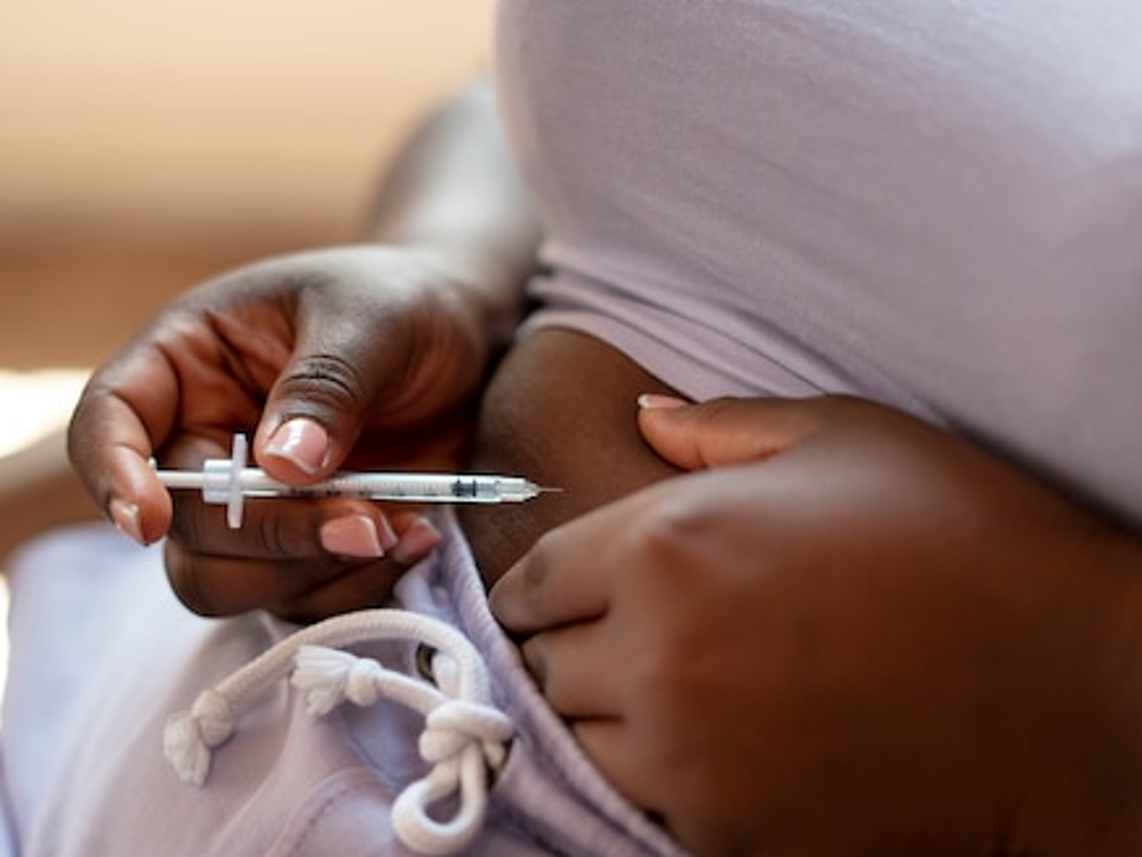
**Question:** If I'm looking through this camera, how far away is the insulin syringe at <346, 482>? Answer in centimeters. Leave out the unit.
**Answer:** 80.5

